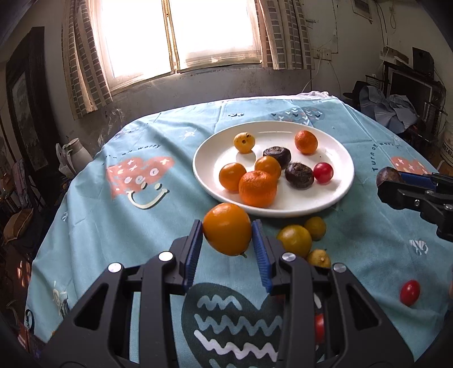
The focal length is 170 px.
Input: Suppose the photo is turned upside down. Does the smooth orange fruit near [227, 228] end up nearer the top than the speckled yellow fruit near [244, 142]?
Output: yes
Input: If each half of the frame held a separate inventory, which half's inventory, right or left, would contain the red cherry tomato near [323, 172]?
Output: right
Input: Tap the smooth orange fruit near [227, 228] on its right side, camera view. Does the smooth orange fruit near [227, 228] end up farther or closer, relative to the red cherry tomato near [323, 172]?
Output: farther
